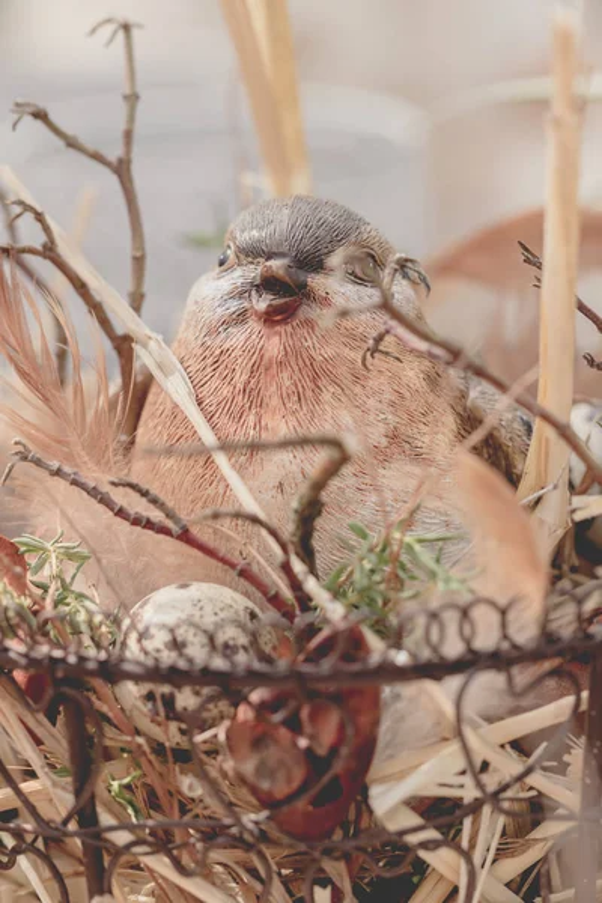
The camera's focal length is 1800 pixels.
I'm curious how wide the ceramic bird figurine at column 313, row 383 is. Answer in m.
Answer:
0.067 metres
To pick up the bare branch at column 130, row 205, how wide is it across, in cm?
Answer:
2.8 centimetres
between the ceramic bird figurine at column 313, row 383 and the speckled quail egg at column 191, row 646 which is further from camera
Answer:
the ceramic bird figurine
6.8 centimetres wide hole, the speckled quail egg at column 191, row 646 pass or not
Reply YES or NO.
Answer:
YES
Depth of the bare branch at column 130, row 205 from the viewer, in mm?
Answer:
394 millimetres
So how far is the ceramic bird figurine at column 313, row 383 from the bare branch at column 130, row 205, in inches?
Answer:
2.9 inches
